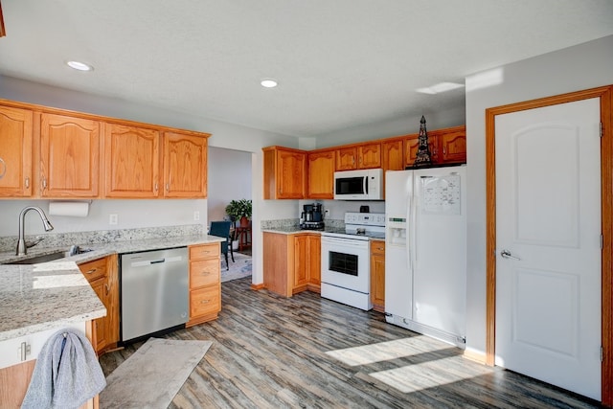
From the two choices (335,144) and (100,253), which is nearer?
(100,253)

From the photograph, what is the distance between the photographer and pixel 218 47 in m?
2.13

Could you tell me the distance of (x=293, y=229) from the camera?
185 inches

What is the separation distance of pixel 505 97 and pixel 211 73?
254cm

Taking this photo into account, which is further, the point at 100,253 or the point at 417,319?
the point at 417,319

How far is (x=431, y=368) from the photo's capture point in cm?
245

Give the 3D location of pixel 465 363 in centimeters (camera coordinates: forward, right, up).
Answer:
(251, 138, -139)

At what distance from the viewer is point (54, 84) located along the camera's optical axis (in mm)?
2844

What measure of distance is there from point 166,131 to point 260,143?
1607 mm

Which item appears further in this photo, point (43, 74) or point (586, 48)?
point (43, 74)

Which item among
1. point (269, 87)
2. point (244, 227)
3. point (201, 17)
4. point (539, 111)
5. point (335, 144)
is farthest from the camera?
point (244, 227)

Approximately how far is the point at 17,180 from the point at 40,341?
83.1 inches

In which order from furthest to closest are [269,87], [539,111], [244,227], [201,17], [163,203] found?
[244,227], [163,203], [269,87], [539,111], [201,17]

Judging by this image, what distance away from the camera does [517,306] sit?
7.71 ft

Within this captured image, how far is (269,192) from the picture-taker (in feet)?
15.2

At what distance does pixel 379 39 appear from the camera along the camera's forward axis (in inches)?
80.4

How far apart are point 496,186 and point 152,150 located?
3447mm

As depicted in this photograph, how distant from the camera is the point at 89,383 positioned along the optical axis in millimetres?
1117

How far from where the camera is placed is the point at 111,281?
270cm

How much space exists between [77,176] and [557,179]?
414cm

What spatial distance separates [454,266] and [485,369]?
87 centimetres

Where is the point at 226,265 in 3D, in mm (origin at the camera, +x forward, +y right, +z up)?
(6023, -1676, -1285)

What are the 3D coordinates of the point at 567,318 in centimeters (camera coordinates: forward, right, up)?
(213, 194, -85)
